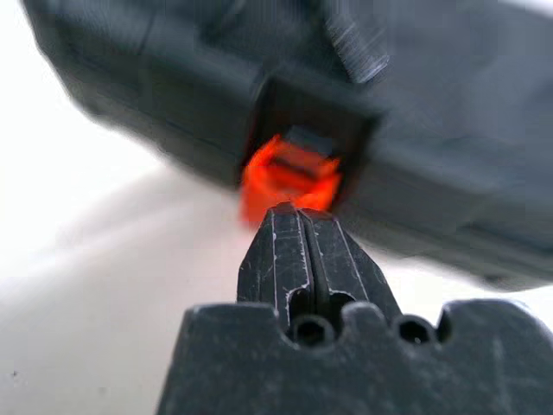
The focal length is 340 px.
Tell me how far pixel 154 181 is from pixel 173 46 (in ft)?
0.198

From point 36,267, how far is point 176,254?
0.156ft

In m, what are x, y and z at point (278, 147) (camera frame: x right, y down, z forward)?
(0.002, -0.017, 0.099)

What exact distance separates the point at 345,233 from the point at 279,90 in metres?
0.042

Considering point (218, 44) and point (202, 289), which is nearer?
point (218, 44)

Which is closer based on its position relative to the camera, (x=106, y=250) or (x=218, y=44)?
(x=218, y=44)

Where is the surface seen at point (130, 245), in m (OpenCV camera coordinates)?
(-0.051, 0.014, 0.124)

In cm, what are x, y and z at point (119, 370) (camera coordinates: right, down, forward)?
(-4.7, 5.1, 10.5)

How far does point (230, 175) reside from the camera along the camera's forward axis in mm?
120

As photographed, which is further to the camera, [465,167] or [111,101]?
[111,101]

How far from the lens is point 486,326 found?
49 millimetres

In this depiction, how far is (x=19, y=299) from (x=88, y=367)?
0.033 m

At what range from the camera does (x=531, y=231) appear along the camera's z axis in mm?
94

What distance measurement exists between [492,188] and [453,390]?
0.065 meters

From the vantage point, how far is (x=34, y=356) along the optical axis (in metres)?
0.104

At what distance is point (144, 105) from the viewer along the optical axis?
0.108 m

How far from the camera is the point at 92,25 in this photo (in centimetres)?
9.2

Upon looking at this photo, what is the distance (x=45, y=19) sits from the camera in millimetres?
96

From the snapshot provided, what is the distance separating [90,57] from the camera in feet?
0.329

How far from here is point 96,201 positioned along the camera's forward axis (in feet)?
0.427

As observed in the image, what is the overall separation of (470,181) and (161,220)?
0.102m
